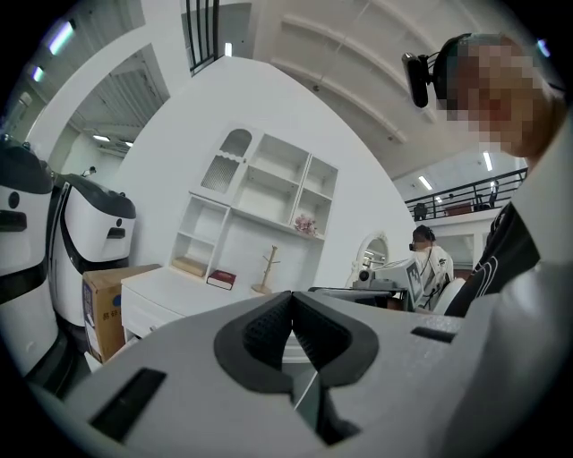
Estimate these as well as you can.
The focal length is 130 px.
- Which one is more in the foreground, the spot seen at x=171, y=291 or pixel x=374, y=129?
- the spot seen at x=171, y=291
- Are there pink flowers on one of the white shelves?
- Yes, there are.
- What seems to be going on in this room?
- People wearing head-mounted gear seem to be working with robotic equipment near some white furniture, though the exact task isn't clear.
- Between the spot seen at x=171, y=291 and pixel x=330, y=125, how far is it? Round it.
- ~7 feet
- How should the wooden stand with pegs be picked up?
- Grip its upright post gently and keep it level so it doesn't tip over.
